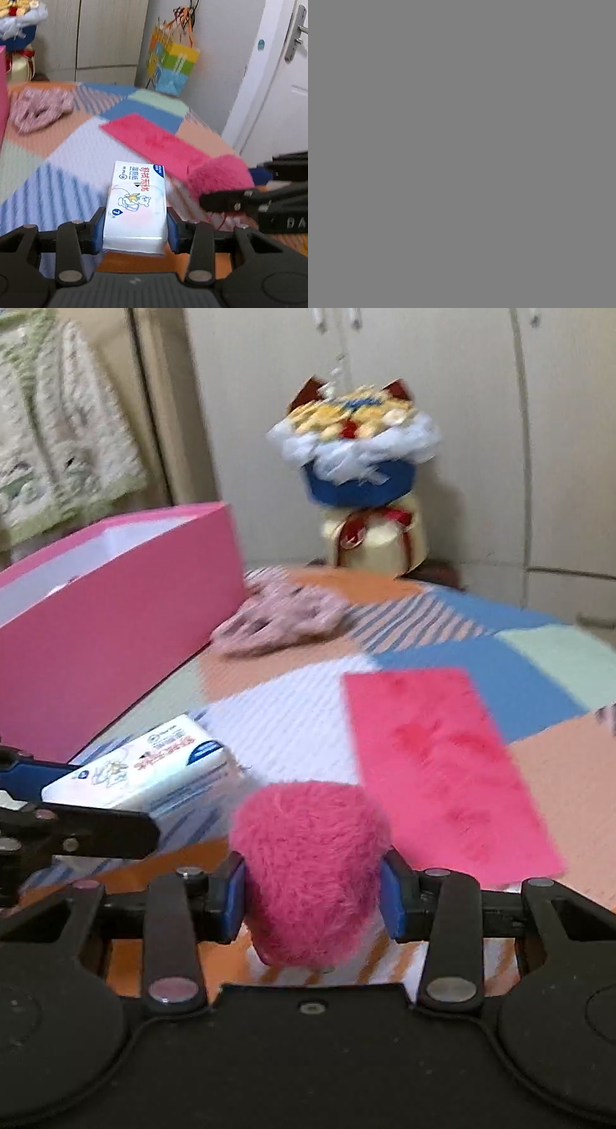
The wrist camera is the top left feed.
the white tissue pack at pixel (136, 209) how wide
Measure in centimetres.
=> Just about 4.1 centimetres.
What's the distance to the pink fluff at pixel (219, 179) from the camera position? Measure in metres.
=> About 0.178 metres.
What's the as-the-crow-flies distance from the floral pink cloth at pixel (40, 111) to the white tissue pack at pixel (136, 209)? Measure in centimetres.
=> It comes to 23.0 centimetres.
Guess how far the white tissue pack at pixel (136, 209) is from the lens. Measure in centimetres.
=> Approximately 14.7 centimetres.
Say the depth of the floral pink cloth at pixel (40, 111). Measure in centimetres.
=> It's about 29.8 centimetres away.
